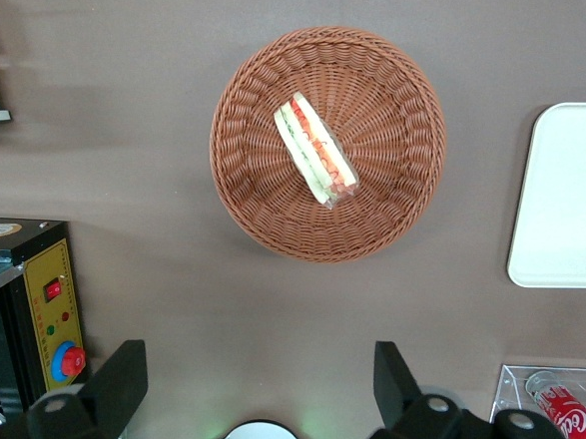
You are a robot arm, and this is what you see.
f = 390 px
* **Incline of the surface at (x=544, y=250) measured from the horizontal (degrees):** 1 deg
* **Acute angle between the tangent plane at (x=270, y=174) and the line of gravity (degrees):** 86 deg
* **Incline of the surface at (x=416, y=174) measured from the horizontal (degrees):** 63 deg
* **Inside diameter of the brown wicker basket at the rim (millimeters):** 273 millimetres
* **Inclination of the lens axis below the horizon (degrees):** 72 deg
